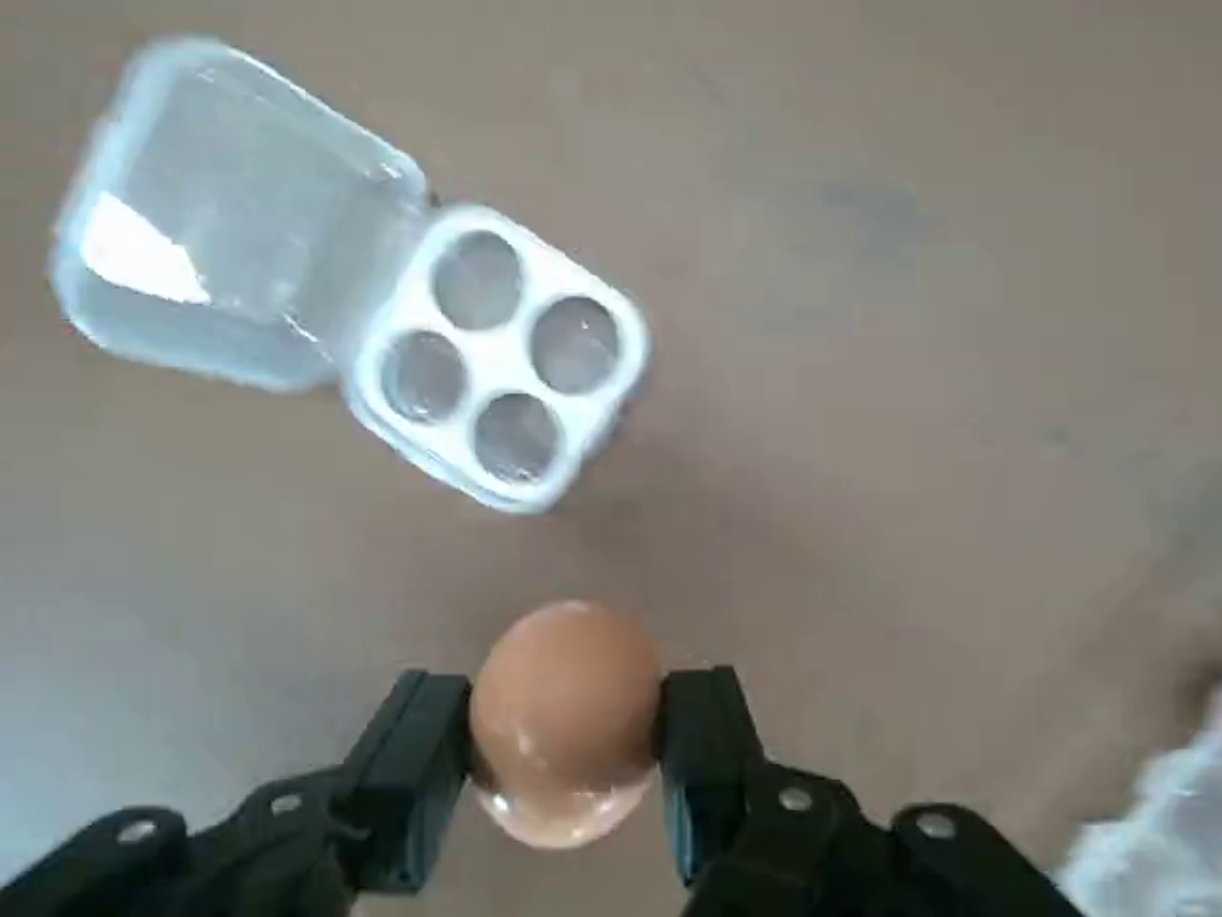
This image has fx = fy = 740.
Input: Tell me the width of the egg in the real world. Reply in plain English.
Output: The egg is approximately 3.1 centimetres in width.
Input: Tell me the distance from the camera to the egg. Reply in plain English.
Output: The scene depth at the egg is 12.4 centimetres.
